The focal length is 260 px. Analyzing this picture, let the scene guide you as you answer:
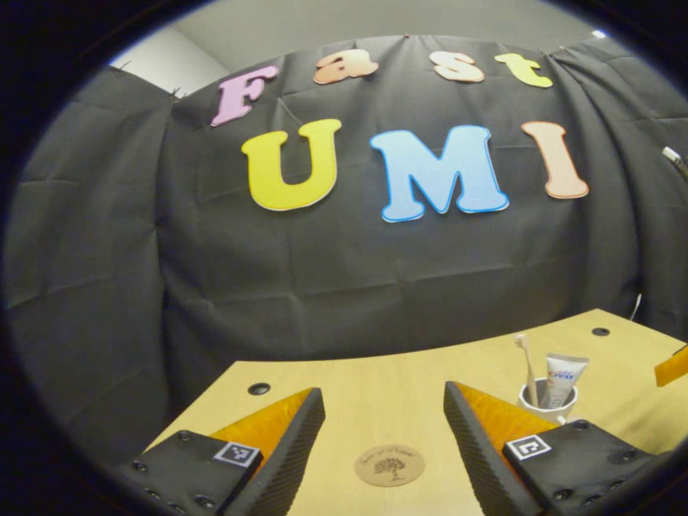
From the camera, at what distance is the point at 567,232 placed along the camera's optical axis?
0.637 meters

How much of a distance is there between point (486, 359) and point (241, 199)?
91.3cm

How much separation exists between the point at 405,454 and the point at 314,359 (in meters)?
0.522

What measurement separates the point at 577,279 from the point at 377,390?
2.743 feet

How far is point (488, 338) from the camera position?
2.274 feet

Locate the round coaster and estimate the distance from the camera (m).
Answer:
[389, 465], 0.263 m

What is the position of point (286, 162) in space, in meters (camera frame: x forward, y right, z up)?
(0.771, -0.195, 0.355)

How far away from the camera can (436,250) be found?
0.713m

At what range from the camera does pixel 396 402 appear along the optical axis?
0.444 meters

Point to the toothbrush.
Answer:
[527, 369]

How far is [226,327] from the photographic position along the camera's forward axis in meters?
0.802

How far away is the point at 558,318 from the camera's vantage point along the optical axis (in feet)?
2.140

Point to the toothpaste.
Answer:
[562,379]

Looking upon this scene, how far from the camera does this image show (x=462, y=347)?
0.624 meters

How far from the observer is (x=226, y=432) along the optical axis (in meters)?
0.081

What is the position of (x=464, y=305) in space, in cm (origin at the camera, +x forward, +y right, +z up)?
(70.5, 36.9, -16.6)

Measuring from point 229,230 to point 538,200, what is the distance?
3.446 ft
